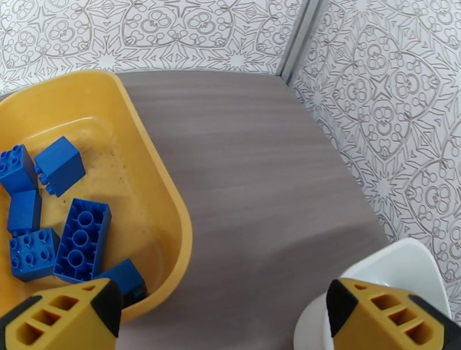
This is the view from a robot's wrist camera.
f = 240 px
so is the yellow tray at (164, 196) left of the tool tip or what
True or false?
True.
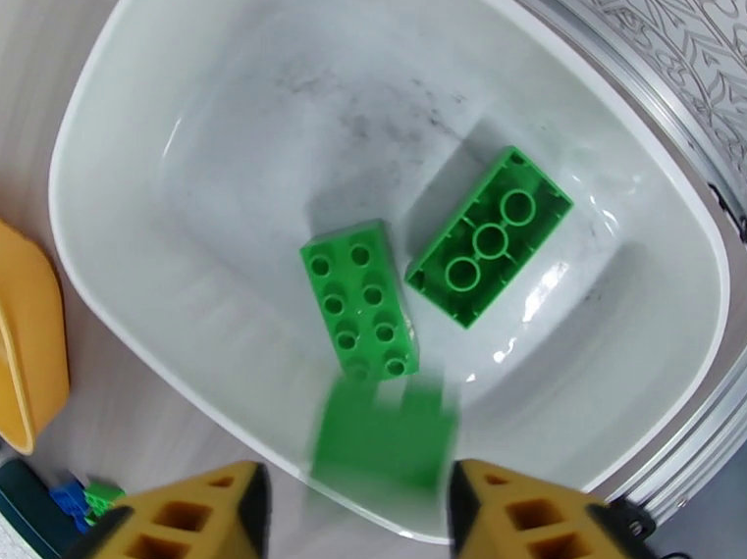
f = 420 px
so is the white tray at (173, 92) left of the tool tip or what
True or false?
True.
